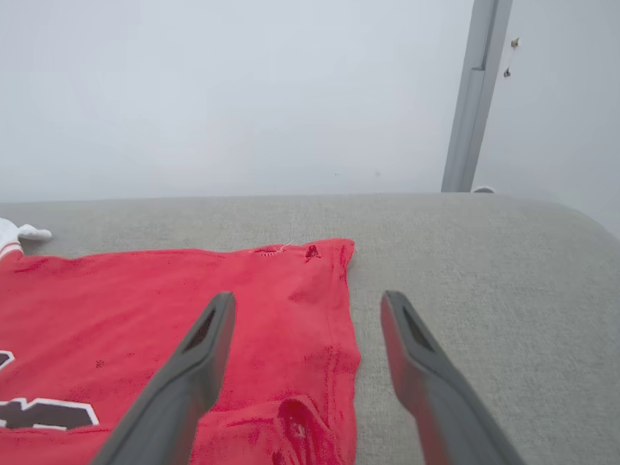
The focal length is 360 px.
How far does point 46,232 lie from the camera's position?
0.339m

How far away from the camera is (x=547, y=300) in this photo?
256 mm

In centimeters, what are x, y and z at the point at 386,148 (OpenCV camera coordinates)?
(11.8, -12.9, 56.5)

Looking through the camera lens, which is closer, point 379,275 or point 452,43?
point 379,275

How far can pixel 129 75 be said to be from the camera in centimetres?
51.6

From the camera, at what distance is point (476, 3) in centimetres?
45.5

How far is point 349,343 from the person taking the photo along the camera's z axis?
0.715ft

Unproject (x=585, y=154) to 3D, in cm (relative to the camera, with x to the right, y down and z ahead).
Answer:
(44.2, -12.5, 58.5)

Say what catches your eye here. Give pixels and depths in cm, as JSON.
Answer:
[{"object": "garment", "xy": [124, 308], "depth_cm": 25.6}]

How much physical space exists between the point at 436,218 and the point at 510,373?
0.173 metres

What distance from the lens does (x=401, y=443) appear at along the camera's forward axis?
178 millimetres

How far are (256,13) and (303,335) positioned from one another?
1.426 ft

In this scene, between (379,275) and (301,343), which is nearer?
(301,343)

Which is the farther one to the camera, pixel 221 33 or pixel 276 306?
pixel 221 33

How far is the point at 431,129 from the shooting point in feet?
1.789

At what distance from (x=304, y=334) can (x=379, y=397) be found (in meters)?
0.053

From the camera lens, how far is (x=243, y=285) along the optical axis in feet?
0.857

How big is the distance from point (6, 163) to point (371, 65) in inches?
24.57
